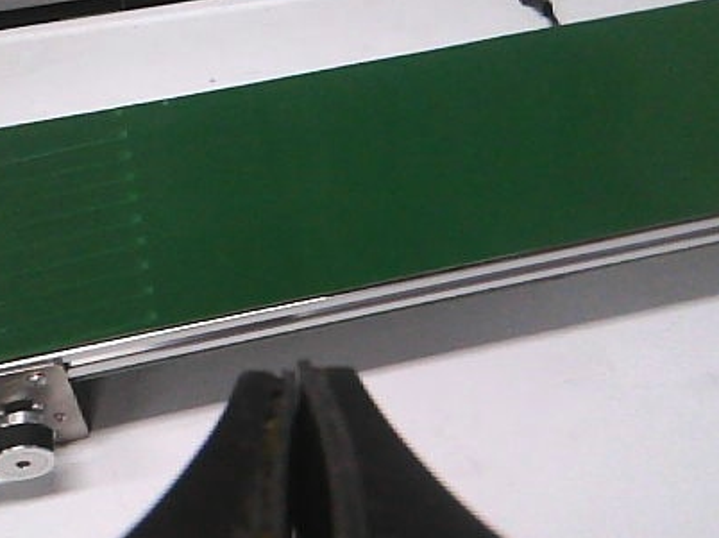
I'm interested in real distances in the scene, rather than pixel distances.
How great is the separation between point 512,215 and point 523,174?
0.092ft

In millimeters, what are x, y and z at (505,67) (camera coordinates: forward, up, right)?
(488, 112, 80)

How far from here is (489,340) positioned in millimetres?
463

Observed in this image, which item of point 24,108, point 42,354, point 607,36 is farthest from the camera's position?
point 24,108

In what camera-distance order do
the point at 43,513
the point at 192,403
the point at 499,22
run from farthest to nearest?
the point at 499,22, the point at 192,403, the point at 43,513

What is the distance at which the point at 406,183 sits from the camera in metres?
0.43

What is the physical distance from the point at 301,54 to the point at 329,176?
189 millimetres

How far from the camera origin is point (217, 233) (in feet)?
1.35

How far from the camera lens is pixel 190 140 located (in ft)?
1.48

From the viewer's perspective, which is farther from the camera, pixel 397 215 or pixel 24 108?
pixel 24 108

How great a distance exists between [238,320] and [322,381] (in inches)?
10.84

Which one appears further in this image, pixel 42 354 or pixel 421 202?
pixel 421 202

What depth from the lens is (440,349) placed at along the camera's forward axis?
1.506ft

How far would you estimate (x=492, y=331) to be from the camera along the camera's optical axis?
467 millimetres

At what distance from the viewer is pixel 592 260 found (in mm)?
422

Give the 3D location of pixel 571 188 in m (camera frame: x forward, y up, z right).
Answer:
(0.433, 0.039, 0.102)

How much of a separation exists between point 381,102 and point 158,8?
0.24m

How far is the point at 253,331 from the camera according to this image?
394 mm

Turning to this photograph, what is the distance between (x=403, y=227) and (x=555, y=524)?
148 mm

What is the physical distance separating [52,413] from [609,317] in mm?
284

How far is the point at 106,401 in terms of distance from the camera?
1.422ft

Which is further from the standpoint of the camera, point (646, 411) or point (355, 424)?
point (646, 411)

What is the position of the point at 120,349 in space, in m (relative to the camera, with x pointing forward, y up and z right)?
(0.378, -0.035, -0.104)
